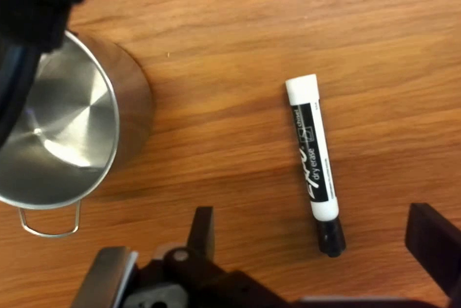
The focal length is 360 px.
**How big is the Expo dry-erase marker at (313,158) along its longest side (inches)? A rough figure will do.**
5

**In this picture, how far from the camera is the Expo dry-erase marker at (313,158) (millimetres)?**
222

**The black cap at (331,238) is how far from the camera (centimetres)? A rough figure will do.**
24

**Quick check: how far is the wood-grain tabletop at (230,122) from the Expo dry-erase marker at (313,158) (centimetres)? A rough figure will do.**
6

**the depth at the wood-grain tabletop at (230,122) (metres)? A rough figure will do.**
0.24

